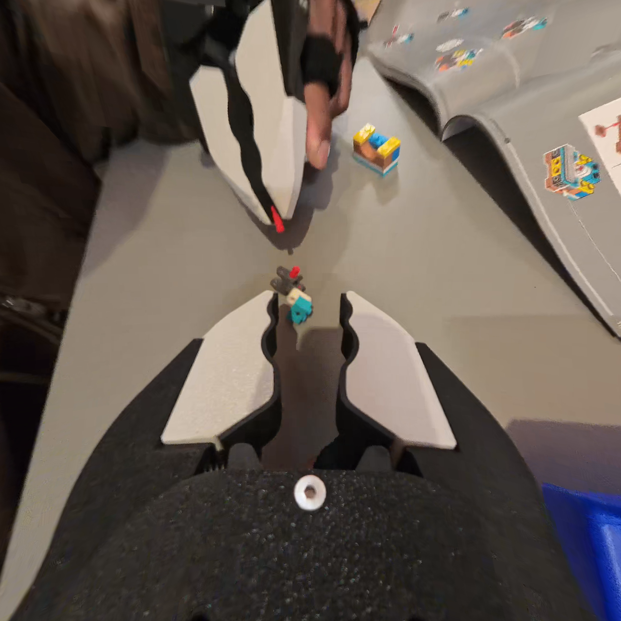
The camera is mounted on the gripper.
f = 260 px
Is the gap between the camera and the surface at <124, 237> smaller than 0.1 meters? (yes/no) no
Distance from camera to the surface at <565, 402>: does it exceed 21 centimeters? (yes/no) no
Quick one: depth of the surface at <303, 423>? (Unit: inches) 6.1 inches
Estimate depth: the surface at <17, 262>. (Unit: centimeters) 21.0 centimeters
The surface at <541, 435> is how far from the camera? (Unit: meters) 0.131 meters
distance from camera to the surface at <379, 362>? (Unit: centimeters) 8.6 centimeters
